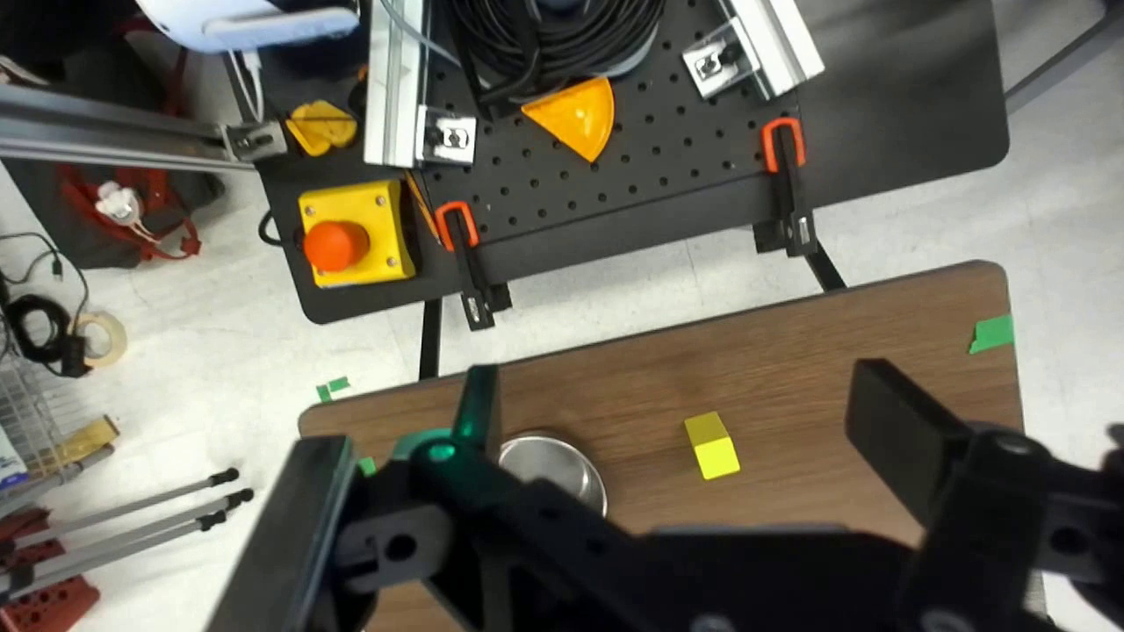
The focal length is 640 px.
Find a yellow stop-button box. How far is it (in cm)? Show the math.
Location: (368, 254)
Edges: (302, 244), (401, 229)
Size in the image = sqrt((401 - 302)^2 + (244 - 229)^2) = 100 px
Real size: about 7.3 cm
Distance from the camera = focal length * real size / size in the image = 640 * 7.3 / 100 = 46.7 cm
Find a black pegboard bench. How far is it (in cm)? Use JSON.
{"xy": [614, 188], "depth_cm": 51.9}
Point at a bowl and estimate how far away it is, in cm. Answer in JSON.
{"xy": [549, 458], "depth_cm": 58.8}
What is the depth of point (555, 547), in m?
0.085
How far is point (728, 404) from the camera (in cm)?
57.0
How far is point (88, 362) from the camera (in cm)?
138.3
